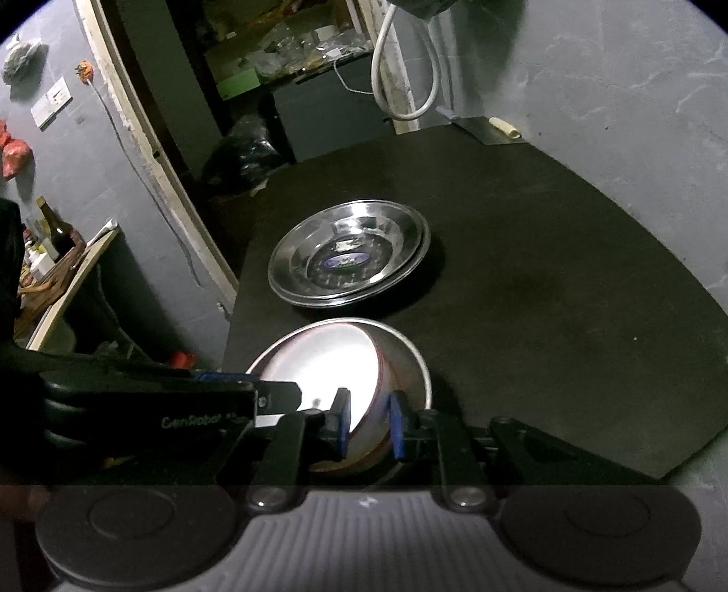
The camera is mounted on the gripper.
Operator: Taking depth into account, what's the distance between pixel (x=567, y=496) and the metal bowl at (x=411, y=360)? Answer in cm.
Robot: Approximately 13.2 cm.
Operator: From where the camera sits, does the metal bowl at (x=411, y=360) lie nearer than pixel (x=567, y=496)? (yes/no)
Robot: No.
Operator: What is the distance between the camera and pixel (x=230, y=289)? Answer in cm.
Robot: Approximately 119.5 cm.
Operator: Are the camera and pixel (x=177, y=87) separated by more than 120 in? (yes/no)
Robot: No.
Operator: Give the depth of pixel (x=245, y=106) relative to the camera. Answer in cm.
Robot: Approximately 179.8 cm.
